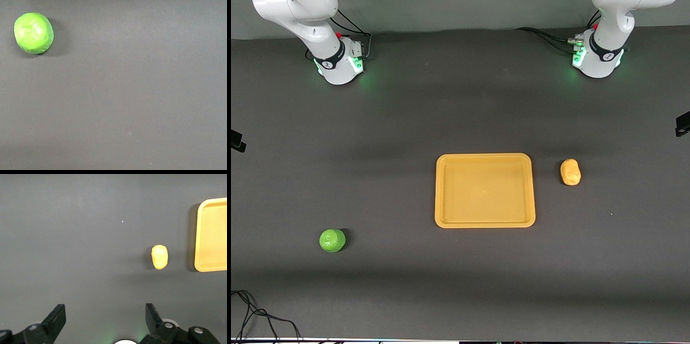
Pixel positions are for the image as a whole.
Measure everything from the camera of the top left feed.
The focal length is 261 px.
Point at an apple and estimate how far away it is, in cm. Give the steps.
Location: (33, 33)
Edge pixels: (13, 33), (54, 33)
Size in pixels = 54 - 13 = 41 px
Physical size ~ 7.8 cm
Depth = focal length * physical size / size in pixels = 261 * 7.8 / 41 = 49.7 cm
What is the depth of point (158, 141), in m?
0.577
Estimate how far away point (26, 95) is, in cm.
55.8
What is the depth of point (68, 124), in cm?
57.0
